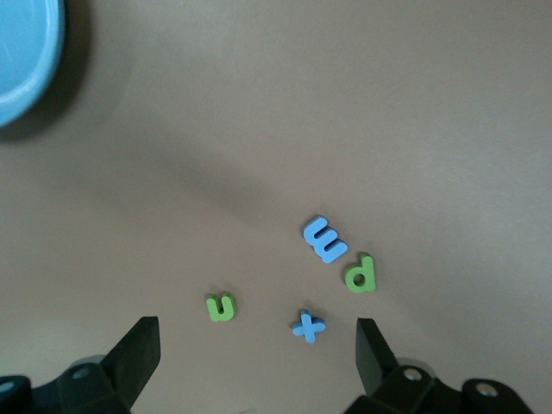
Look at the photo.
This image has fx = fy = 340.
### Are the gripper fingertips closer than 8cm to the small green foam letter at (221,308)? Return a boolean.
false

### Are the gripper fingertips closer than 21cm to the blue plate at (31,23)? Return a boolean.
false

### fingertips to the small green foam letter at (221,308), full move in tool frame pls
left by 4.3cm, down by 4.1cm and forward by 14.2cm

